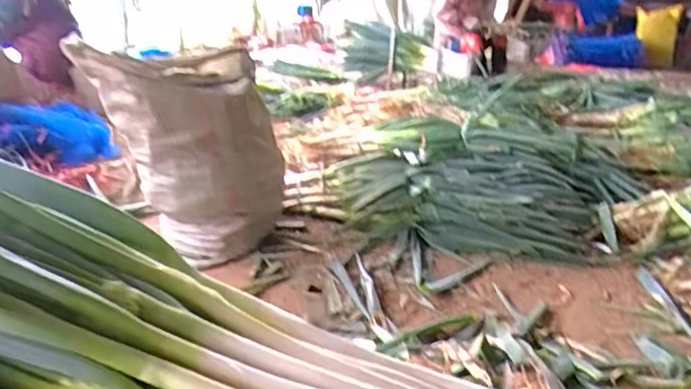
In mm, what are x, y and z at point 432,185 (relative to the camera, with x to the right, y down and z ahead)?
(263, -29, 1781)

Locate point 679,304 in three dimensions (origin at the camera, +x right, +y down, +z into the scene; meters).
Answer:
(0.832, 0.275, 1.467)

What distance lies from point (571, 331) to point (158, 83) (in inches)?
44.02

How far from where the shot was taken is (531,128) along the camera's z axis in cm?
222.4

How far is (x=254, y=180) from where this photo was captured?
5.337 ft

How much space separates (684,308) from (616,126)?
1.444m

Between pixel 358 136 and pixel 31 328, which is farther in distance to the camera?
pixel 358 136

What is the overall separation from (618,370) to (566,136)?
3.627ft

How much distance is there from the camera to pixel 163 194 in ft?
4.973

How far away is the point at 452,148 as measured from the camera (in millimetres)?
2159

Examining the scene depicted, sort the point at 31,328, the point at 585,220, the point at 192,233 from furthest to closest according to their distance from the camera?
the point at 585,220 > the point at 192,233 > the point at 31,328

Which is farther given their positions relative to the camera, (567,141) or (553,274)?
(567,141)

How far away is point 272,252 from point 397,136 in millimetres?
760

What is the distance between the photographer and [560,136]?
6.979ft

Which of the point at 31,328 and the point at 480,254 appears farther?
the point at 480,254

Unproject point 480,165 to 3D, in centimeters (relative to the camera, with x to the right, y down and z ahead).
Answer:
(43.7, -9.5, 190.0)

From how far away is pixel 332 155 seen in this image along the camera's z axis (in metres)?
2.301

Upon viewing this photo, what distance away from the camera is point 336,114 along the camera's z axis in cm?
290.3

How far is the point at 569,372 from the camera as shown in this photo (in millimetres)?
1195

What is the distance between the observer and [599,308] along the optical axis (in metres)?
1.466

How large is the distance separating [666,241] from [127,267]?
160.8 cm

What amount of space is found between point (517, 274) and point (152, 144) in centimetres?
101.4

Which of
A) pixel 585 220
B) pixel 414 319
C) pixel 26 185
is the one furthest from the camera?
pixel 585 220
